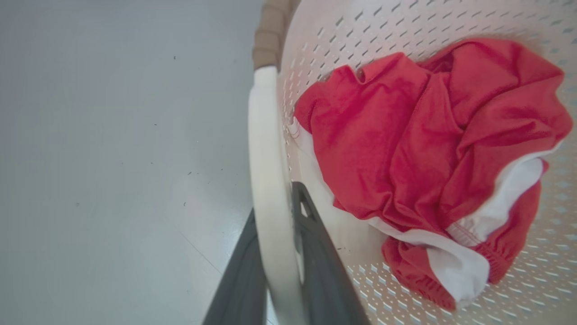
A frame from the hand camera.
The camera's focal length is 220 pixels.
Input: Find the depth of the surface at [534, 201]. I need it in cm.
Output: In this image, the depth of the surface at [534, 201] is roughly 14.3 cm.
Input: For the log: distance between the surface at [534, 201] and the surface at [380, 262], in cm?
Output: A straight line from the surface at [534, 201] to the surface at [380, 262] would be 12.4 cm long.
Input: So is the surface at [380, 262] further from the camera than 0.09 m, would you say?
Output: yep
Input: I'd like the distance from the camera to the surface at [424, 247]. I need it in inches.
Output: The range from the camera to the surface at [424, 247] is 6.2 in.
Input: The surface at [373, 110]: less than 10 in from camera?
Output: yep
